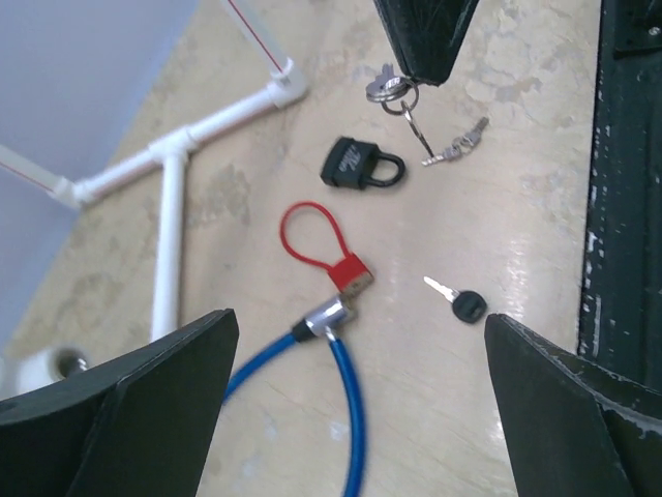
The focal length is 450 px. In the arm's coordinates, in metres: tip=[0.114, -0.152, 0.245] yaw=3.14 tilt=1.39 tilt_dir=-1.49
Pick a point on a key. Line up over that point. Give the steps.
Key: at (469, 304)
Where the gripper would land: (493, 427)
Offset right in the picture ≈ -0.008 m
Offset up in the picture ≈ 0.098 m
Picture right, in the arm's axes = (cos(yaw), sin(yaw)) = (cos(3.14), sin(3.14)) = (-1.000, 0.002)
Picture up, in the arm's axes = (-sin(yaw), cos(yaw)) = (-0.002, -1.000)
Move = offset right × picture right + offset up × picture up = -0.008 × (-1.000, 0.002) + 0.098 × (-0.002, -1.000) = (0.008, -0.098) m
Goal = tip + move = (0.114, -0.152) + (0.008, -0.098) = (0.122, -0.250) m
Distance to move = √(0.008² + (-0.098)²) = 0.098 m
Lined up already (within 0.02 m)? 0.098 ≥ 0.02, so no
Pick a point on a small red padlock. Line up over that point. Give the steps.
Small red padlock: at (350, 274)
Where the gripper would land: (493, 427)
Offset right in the picture ≈ -0.112 m
Offset up in the picture ≈ 0.138 m
Picture right, in the arm's axes = (cos(yaw), sin(yaw)) = (cos(3.14), sin(3.14)) = (-1.000, 0.002)
Picture up, in the arm's axes = (-sin(yaw), cos(yaw)) = (-0.002, -1.000)
Move = offset right × picture right + offset up × picture up = -0.112 × (-1.000, 0.002) + 0.138 × (-0.002, -1.000) = (0.112, -0.138) m
Goal = tip + move = (0.114, -0.152) + (0.112, -0.138) = (0.226, -0.290) m
Distance to move = √(0.112² + (-0.138)²) = 0.178 m
Lined up already (within 0.02 m)? 0.178 ≥ 0.02, so no
